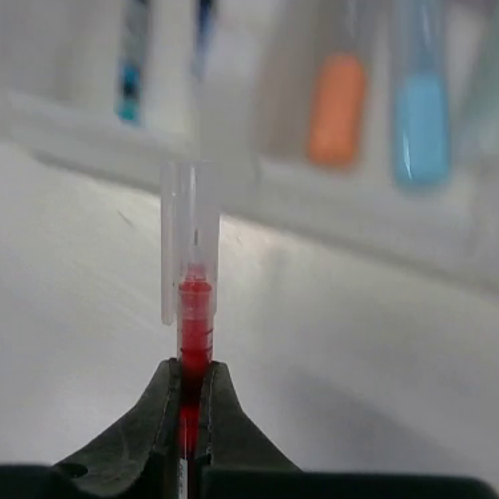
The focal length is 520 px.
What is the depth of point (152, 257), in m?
0.265
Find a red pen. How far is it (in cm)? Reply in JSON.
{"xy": [190, 188], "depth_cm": 25.5}
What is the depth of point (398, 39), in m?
0.225
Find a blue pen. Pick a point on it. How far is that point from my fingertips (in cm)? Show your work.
Where the fingertips would meet: at (194, 374), depth ≈ 14.9 cm
Blue pen: at (421, 95), depth ≈ 22.1 cm
Forward = object depth − fingertip depth = 22.1 − 14.9 = 7.2 cm
Right of the fingertips ≈ 9.3 cm
Down from the fingertips ≈ -11.0 cm
Total distance = √(forward² + right² + down²) = √(7.2² + 9.3² + (-11.0)²) = 16.1 cm
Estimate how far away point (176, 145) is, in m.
0.222
